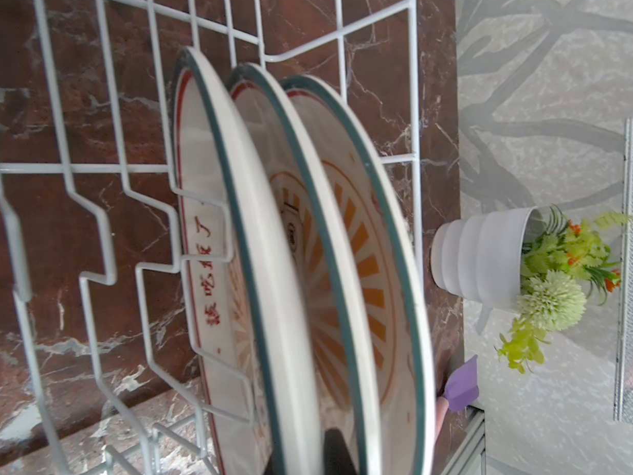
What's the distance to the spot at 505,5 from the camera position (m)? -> 0.548
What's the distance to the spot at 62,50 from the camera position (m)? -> 0.182
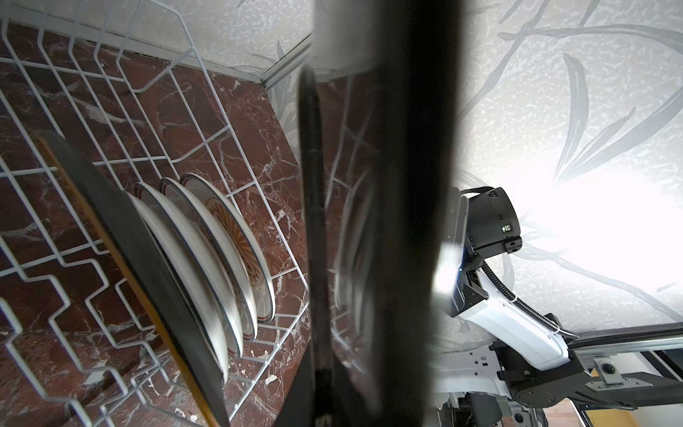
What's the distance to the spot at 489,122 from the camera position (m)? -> 0.617
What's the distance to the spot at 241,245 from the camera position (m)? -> 0.233
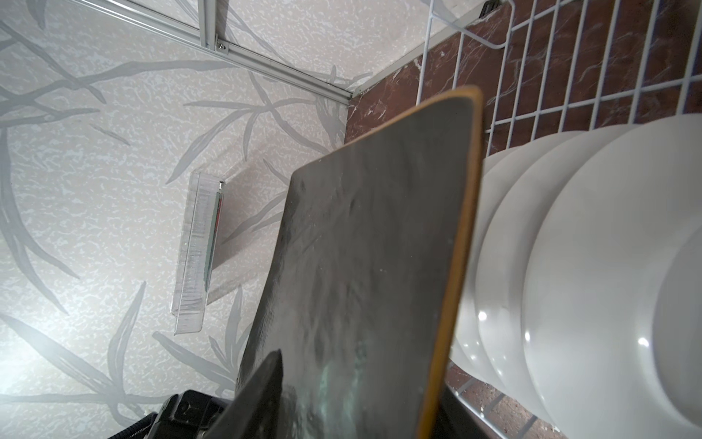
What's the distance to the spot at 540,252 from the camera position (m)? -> 0.131
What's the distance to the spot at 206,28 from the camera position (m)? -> 0.528
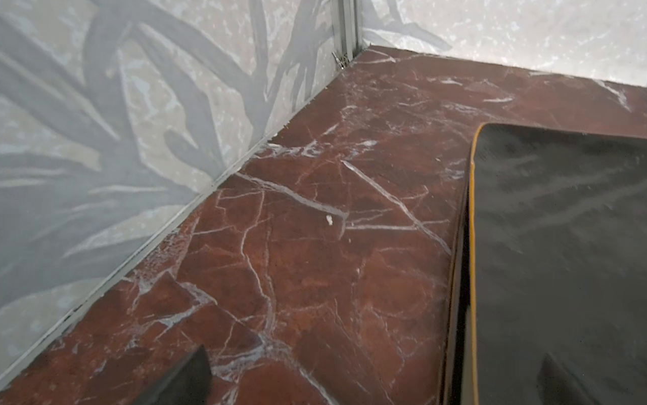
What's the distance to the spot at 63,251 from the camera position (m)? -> 0.270
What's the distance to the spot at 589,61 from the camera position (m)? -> 0.358
